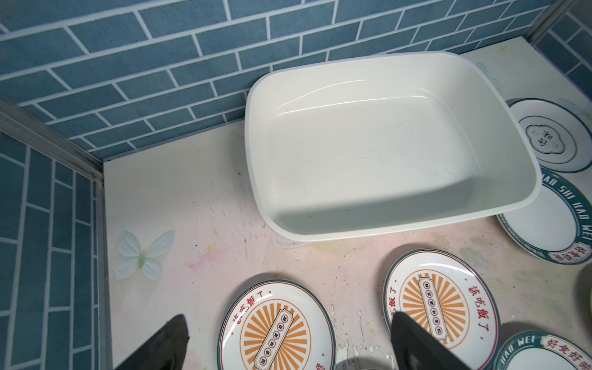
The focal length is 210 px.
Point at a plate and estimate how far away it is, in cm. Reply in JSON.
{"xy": [434, 288], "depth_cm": 35.3}
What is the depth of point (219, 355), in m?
0.317
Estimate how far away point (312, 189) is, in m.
0.414
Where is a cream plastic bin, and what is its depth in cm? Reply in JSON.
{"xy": [385, 143], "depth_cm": 44.7}
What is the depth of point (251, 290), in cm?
34.2
